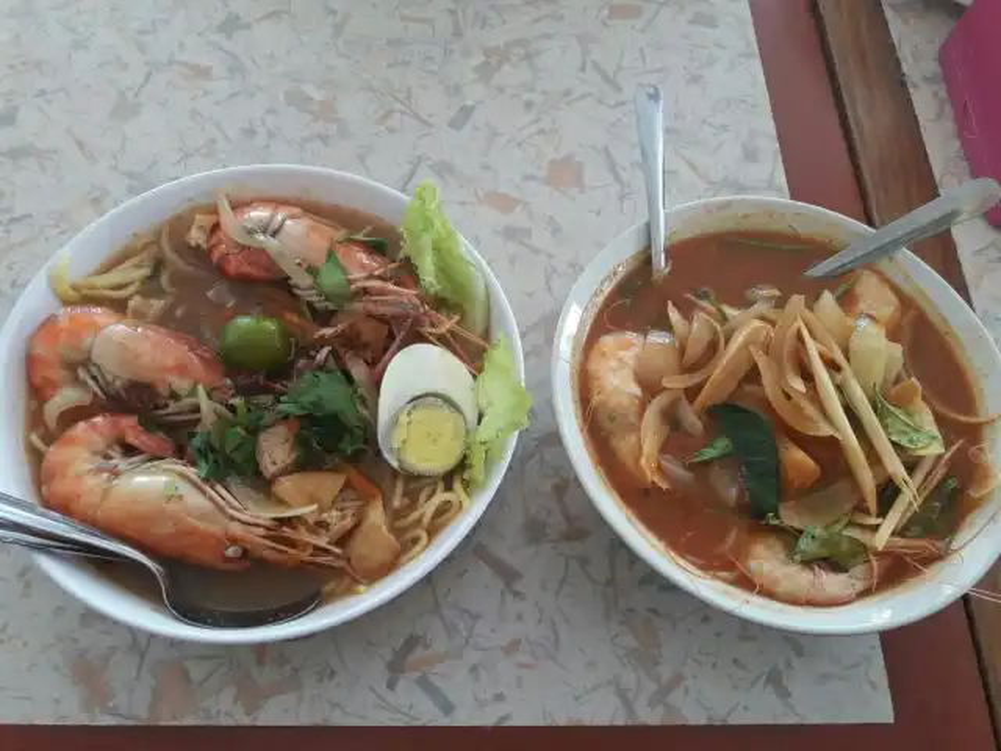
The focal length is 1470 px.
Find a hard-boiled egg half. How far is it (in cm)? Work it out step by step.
Location: (426, 410)
Edge pixels: (421, 473), (430, 344)
Size in the image = sqrt((430 - 421)**2 + (473 - 344)**2) = 129 px
Real size ~ 5.2 cm
Distance from the camera = focal length * real size / size in the image = 1470 * 5.2 / 129 = 59.3 cm
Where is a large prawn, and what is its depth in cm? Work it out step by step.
Location: (169, 503)
Edge pixels: (47, 452), (344, 565)
Size in the image = sqrt((344 - 47)**2 + (565 - 452)**2) = 318 px
Real size ~ 12.7 cm
Distance from the camera = focal length * real size / size in the image = 1470 * 12.7 / 318 = 58.7 cm
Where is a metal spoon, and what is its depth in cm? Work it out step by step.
Location: (652, 169)
Edge pixels: (646, 85), (659, 277)
Size in the image = sqrt((659 - 646)**2 + (277 - 85)**2) = 192 px
Real size ~ 8.5 cm
Distance from the camera = focal length * real size / size in the image = 1470 * 8.5 / 192 = 65.1 cm
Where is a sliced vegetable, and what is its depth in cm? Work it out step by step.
Location: (443, 258)
Edge pixels: (413, 193), (482, 334)
Size in the image = sqrt((482 - 413)**2 + (334 - 193)**2) = 157 px
Real size ~ 6.6 cm
Distance from the camera = focal length * real size / size in the image = 1470 * 6.6 / 157 = 61.8 cm
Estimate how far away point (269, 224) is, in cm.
63.4
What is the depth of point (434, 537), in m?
0.586
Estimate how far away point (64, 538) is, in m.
0.563
